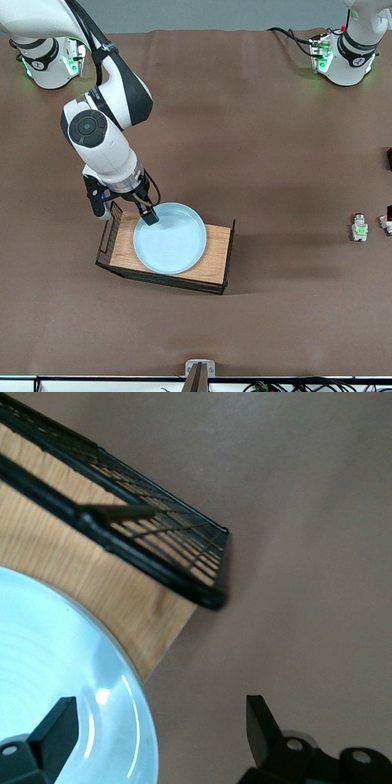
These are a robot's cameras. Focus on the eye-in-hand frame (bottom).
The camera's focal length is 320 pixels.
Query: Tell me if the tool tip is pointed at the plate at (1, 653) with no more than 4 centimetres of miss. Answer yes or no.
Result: no
